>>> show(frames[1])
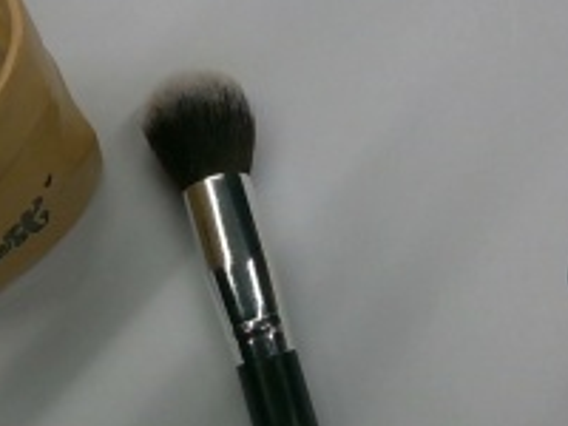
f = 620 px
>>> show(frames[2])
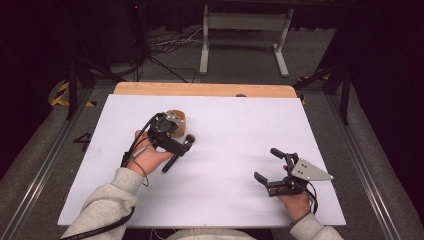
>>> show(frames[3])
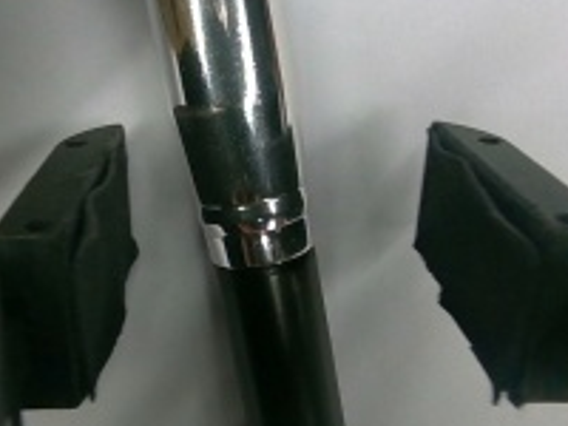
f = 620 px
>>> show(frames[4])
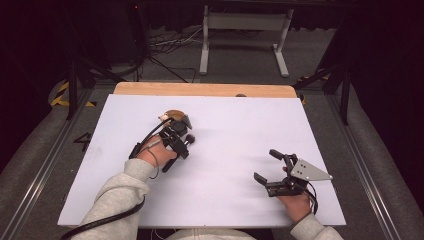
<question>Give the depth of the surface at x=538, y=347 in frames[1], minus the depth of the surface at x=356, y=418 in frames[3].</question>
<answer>2 inches.</answer>
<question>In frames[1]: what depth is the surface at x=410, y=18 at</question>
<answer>About 8 inches.</answer>
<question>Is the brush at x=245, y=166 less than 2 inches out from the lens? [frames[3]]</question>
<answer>No.</answer>
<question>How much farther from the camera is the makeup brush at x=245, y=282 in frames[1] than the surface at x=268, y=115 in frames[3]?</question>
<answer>3 inches.</answer>
